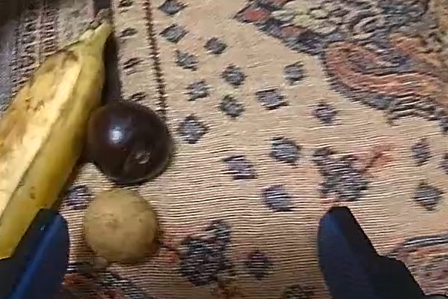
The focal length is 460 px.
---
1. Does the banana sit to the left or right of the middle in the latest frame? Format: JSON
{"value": "left"}
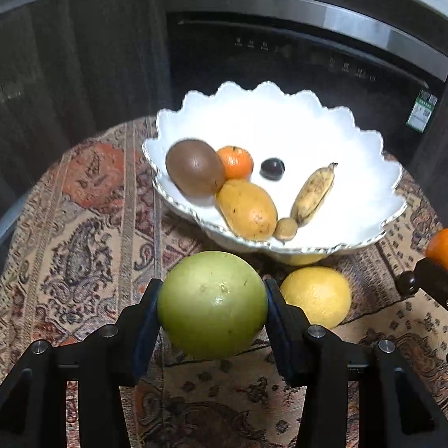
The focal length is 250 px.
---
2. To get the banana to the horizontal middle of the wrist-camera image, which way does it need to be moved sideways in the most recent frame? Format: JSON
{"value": "left"}
